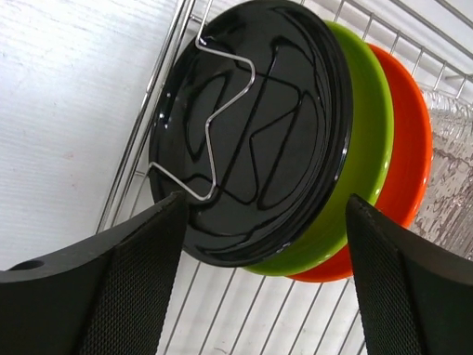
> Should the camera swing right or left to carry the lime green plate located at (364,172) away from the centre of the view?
left
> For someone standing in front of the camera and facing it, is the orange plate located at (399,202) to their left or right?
left
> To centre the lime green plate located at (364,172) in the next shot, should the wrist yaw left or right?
right
